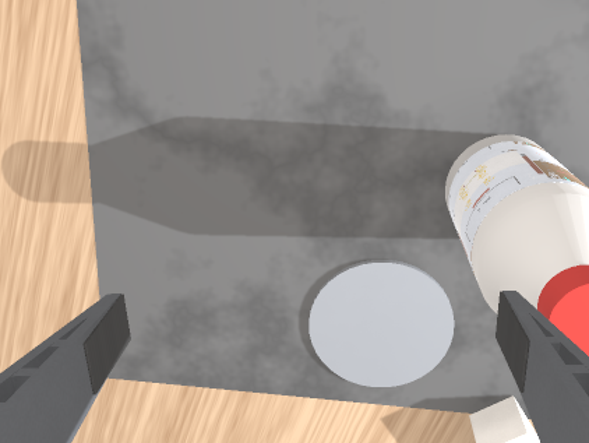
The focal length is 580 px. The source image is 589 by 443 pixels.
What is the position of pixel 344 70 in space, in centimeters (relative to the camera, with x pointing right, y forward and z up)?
(2.6, 30.0, 7.8)

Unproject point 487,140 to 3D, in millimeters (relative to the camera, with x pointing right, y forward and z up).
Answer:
(102, 299, 42)

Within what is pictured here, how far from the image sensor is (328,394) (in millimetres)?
376

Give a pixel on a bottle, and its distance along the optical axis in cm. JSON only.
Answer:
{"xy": [545, 241], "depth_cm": 20.4}

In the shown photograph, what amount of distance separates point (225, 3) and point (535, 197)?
0.179 m

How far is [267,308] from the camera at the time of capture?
0.356 meters

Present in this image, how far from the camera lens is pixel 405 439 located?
383mm

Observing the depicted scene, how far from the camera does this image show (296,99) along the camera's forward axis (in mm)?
308

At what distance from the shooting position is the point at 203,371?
1.241 ft

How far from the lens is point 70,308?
0.371 m

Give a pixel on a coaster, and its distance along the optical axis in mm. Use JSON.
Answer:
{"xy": [381, 323], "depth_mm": 347}

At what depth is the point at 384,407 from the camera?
0.375m

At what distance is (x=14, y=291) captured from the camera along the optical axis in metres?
0.371
